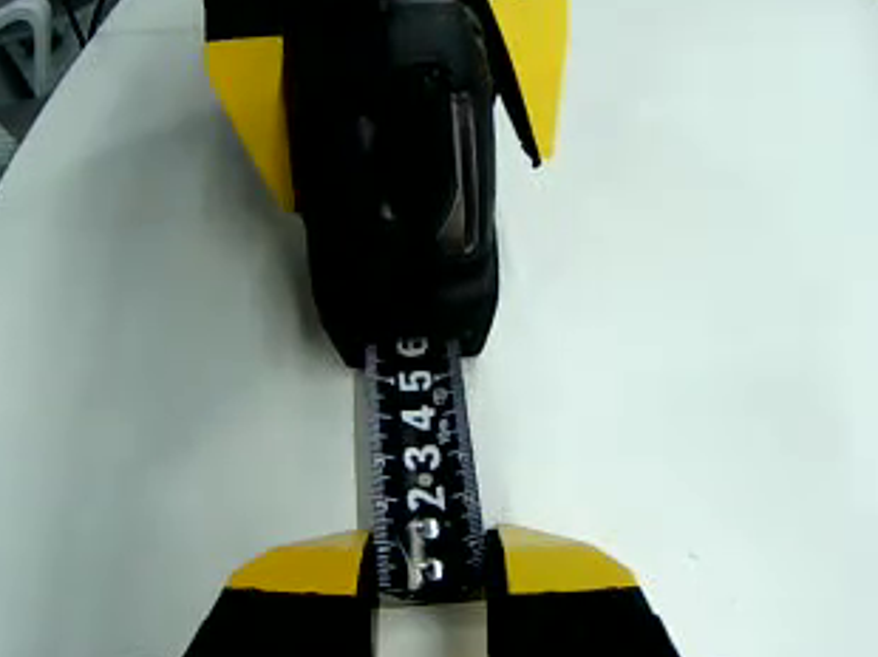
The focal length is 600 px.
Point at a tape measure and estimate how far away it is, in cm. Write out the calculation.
Pixel: (420, 446)
Edge pixels: (369, 473), (470, 467)
Size in pixels = √((470 - 369)² + (473 - 467)²) = 101 px
Physical size ≈ 2.2 cm
Distance = focal length · physical size / size in pixels = 600 · 2.2 / 101 = 13.1 cm
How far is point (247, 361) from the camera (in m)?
0.158
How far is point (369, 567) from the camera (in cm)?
9.4
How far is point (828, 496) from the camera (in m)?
0.118
